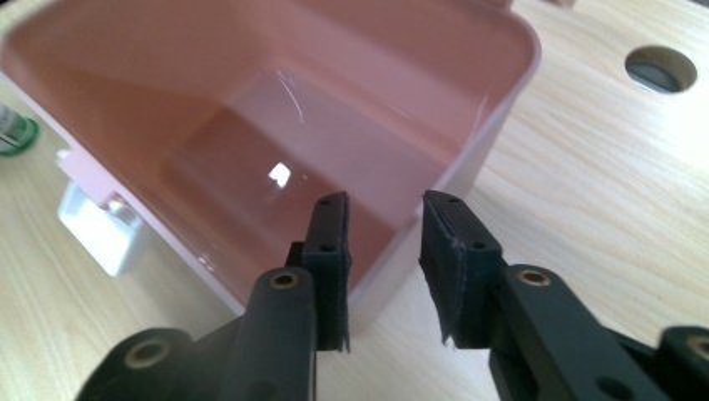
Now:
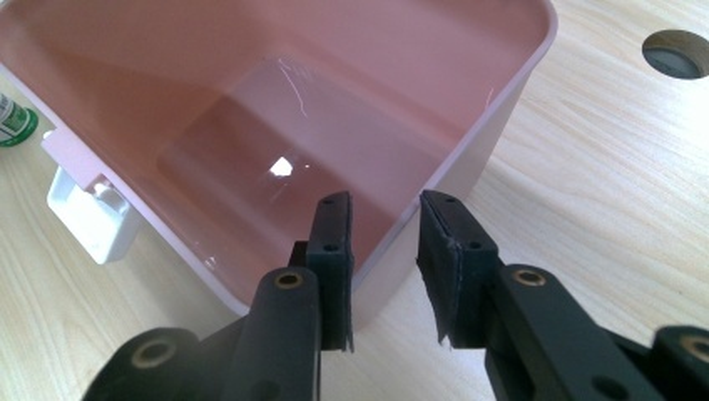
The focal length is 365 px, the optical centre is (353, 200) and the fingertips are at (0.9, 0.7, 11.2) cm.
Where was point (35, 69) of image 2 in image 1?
[43, 85]
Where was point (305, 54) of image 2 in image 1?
[302, 66]
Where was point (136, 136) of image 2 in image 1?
[138, 147]
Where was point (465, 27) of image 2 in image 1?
[457, 47]
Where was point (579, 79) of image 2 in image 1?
[565, 92]
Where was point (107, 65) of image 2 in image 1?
[112, 80]
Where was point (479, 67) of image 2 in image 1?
[470, 84]
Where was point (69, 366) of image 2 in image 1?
[74, 373]
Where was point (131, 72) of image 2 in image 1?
[134, 86]
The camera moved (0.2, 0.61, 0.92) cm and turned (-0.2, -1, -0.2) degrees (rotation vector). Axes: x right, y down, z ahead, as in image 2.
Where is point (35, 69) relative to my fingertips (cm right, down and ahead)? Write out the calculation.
Match in image 1: (43, 85)
Lens distortion: small, but the shift is too small to rely on once the turn is undone
Estimated depth ≈ 19.3 cm
Right of the camera ≈ -17.0 cm
Down from the camera ≈ -7.0 cm
From the fingertips = (right, down, depth) − fingertips = (-17.0, -7.0, 19.3) − (0.9, 0.7, 11.2) = (-17.9, -7.7, 8.1) cm
If I closed now, would that point be between the fingertips? no
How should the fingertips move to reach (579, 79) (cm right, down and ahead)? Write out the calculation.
Match in image 1: (565, 92)
Lens distortion: small, but the shift is too small to rely on once the turn is undone
Estimated depth ≈ 27.0 cm
Right of the camera ≈ 16.9 cm
Down from the camera ≈ -9.0 cm
From the fingertips = (right, down, depth) − fingertips = (16.9, -9.0, 27.0) − (0.9, 0.7, 11.2) = (16.0, -9.7, 15.8) cm
If I closed now, would that point be between the fingertips? no
